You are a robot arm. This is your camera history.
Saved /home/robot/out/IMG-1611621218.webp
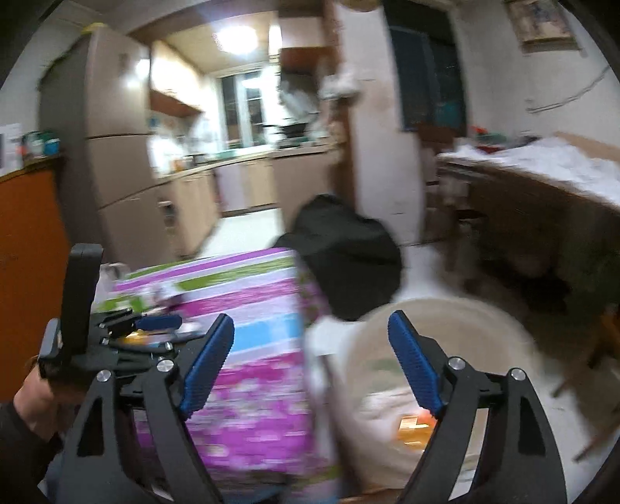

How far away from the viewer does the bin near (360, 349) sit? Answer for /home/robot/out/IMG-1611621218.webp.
about 1.0 ft

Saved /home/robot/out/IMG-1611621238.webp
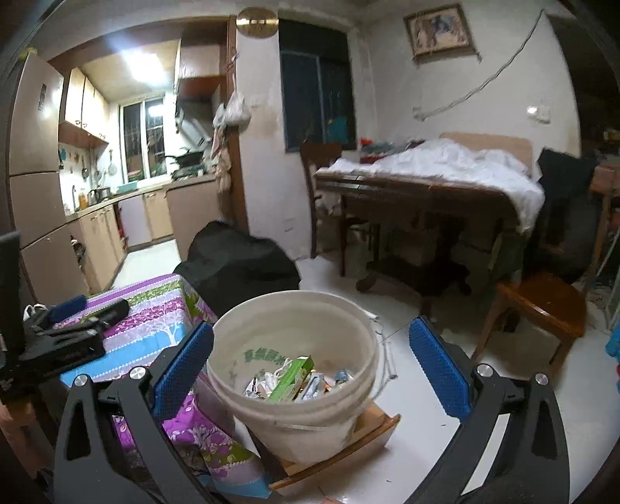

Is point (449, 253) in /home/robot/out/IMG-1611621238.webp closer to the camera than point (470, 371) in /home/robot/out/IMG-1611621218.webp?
no

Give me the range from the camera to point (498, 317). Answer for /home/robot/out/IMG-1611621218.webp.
about 0.8 ft

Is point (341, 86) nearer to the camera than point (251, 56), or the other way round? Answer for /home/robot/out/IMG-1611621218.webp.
point (341, 86)

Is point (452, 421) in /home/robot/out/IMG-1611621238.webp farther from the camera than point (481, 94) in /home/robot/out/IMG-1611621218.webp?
no

